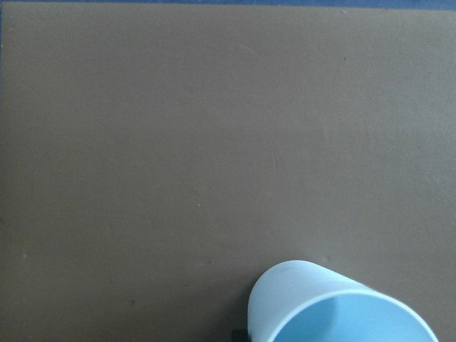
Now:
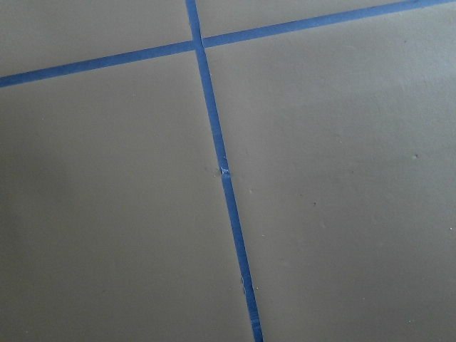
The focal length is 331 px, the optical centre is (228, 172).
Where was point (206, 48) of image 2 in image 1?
[5, 2]
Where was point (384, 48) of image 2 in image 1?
[306, 62]
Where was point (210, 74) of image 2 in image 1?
[2, 45]
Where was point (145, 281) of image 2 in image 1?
out of view
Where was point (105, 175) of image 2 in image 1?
out of view
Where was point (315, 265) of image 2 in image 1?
out of view
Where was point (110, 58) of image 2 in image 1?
out of view
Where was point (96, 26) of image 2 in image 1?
out of view
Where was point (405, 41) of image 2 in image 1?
[344, 58]
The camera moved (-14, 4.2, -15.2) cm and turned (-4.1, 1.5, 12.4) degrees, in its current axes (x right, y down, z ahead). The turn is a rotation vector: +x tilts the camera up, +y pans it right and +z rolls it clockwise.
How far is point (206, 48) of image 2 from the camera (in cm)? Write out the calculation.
Match in image 1: (5, 2)
Lens distortion: small
With the camera's turn undone = (5, 2) rotated by (4.1, -1.5, -12.4) degrees = (-52, 24)
Disparity in x = -52 - 206 = -258 px
Pixels from centre = -52 - 228 = -280 px
Depth = (focal length * move right - pixels from centre * move ahead) / disparity = (331 * (-14) - (-280) * (-15.2)) / (-258) = (-4634 - 4256) / (-258) = -8890 / (-258) = 34.5 cm
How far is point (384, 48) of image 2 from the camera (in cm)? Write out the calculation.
Match in image 1: (306, 62)
Lens distortion: small
With the camera's turn undone = (306, 62) rotated by (4.1, -1.5, -12.4) degrees = (270, 22)
Disparity in x = 270 - 384 = -114 px
Pixels from centre = 270 - 228 = 42 px
Depth = (focal length * move right - pixels from centre * move ahead) / disparity = (331 * (-14) - 42 * (-15.2)) / (-114) = (-4634 - (-638.4)) / (-114) = -3995.6 / (-114) = 35.0 cm
